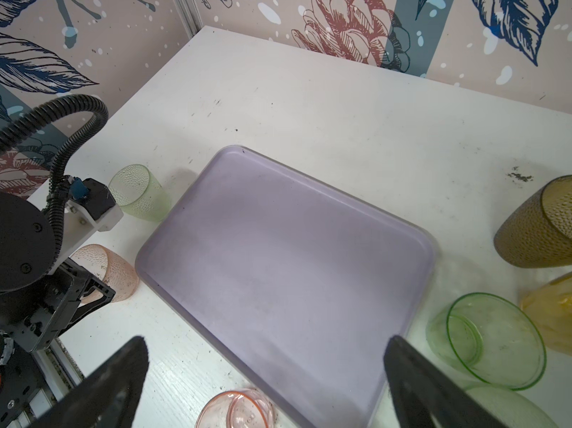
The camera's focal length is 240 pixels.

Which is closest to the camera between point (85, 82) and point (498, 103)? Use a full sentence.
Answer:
In the comparison between point (85, 82) and point (498, 103), the closer to the camera is point (498, 103).
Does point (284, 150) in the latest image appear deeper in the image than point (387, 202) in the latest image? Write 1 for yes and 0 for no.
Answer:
1
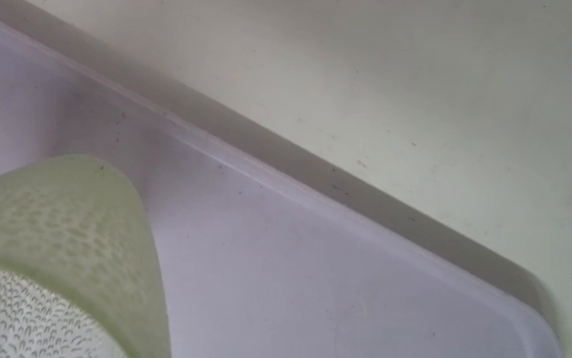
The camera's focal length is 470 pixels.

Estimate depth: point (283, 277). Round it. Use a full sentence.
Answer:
The distance between the lens and point (283, 277) is 22 centimetres.
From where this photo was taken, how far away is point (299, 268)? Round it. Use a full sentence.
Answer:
The scene depth at point (299, 268) is 23 centimetres.
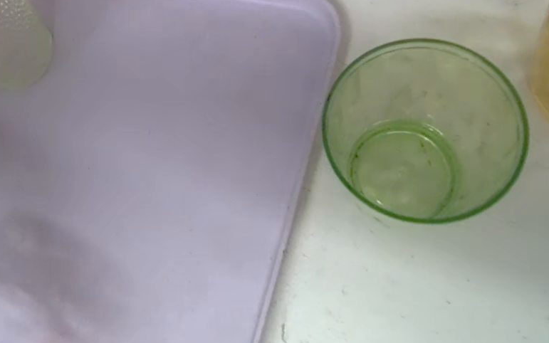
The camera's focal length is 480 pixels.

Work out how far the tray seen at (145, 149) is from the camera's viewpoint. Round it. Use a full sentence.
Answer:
The camera is separated from the tray seen at (145, 149) by 31 centimetres.
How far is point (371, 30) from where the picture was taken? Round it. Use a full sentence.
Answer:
Point (371, 30) sits 31 centimetres from the camera.
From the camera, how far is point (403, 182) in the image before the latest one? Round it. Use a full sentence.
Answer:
Point (403, 182) in the image before the latest one appears at a camera distance of 23 centimetres.
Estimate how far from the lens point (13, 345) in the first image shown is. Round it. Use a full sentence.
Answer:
In camera coordinates, point (13, 345) in the first image shown has a depth of 34 centimetres.
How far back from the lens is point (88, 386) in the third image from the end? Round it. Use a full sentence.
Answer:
The distance between the camera and point (88, 386) in the third image from the end comes out to 6 centimetres.
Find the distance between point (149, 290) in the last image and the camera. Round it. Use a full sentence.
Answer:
The distance between the camera and point (149, 290) in the last image comes out to 28 centimetres.
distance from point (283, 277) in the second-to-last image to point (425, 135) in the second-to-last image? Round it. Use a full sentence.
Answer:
The distance of point (283, 277) in the second-to-last image from point (425, 135) in the second-to-last image is about 9 centimetres.
